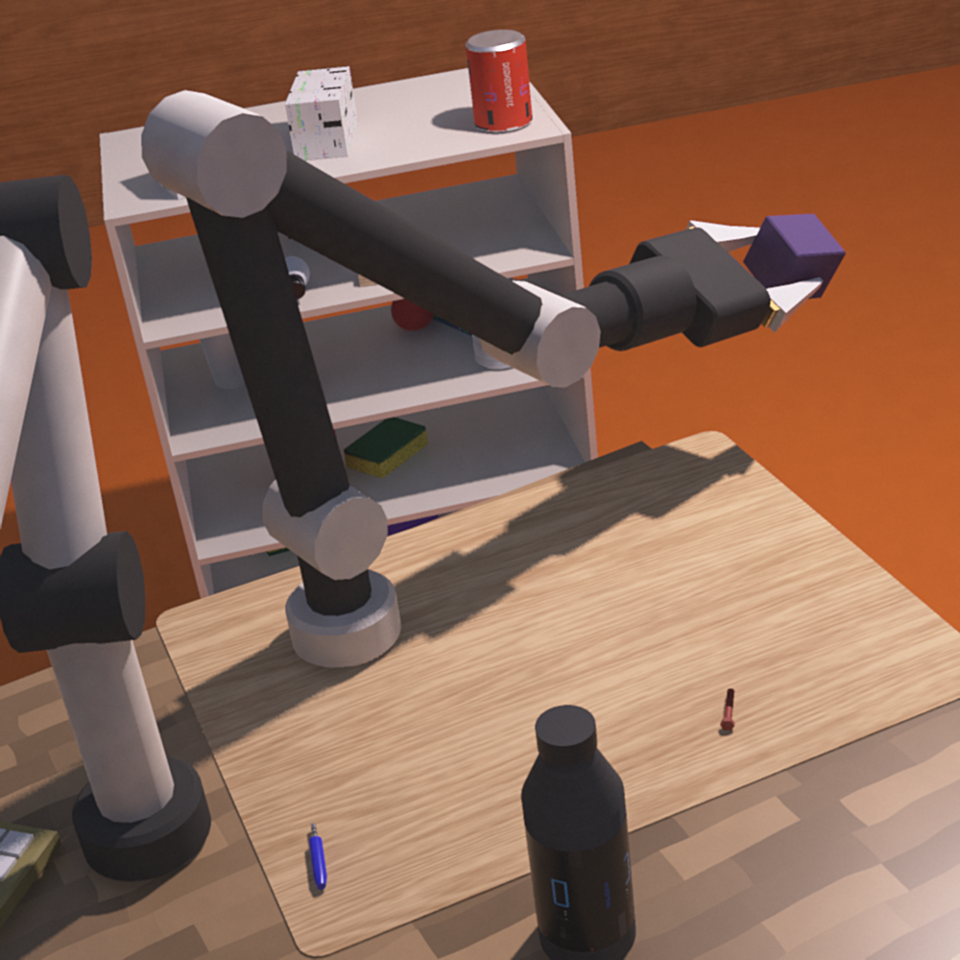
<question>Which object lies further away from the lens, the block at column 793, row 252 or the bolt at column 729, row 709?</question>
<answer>The block</answer>
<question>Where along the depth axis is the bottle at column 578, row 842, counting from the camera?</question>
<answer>31.1 in</answer>
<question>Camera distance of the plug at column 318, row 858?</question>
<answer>36.1 in</answer>
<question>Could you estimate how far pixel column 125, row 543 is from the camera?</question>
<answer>33.8 in</answer>
